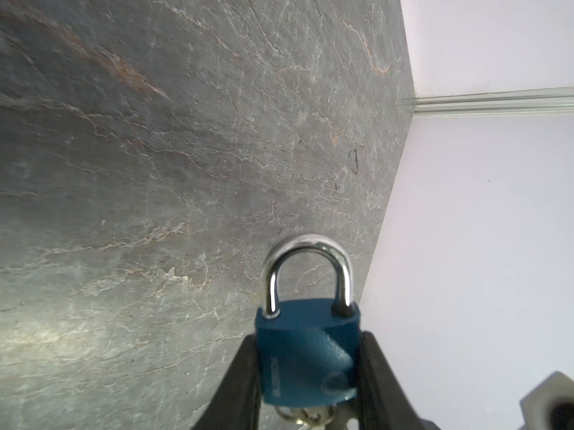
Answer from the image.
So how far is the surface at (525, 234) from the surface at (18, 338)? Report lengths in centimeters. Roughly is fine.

About 70 cm.

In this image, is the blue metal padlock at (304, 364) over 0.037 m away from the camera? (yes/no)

yes

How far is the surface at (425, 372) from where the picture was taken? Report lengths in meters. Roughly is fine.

0.48 m, roughly.

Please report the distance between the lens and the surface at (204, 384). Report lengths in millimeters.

230 mm or so.

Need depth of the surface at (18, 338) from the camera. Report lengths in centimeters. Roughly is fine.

Somewhere near 13 cm.

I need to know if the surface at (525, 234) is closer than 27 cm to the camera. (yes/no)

no

